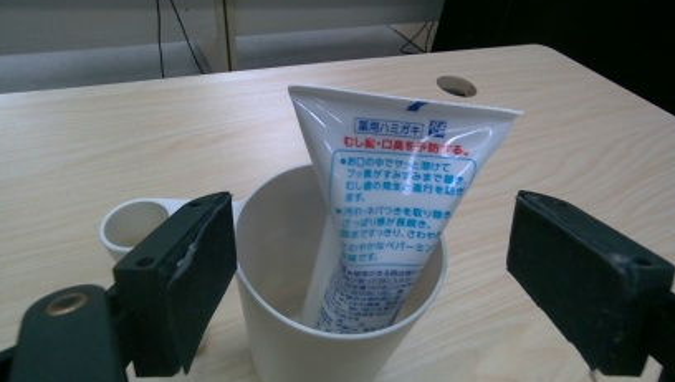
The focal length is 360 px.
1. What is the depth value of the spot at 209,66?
Approximately 139.4 cm.
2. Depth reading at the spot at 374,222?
It's about 10.5 cm away.
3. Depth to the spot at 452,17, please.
Estimated at 144.7 cm.
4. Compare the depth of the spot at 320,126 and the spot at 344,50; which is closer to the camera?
The spot at 320,126, I think.
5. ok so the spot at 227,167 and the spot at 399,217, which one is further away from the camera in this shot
The spot at 227,167 lies farther out.
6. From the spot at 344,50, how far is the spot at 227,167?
It comes to 161.9 cm.
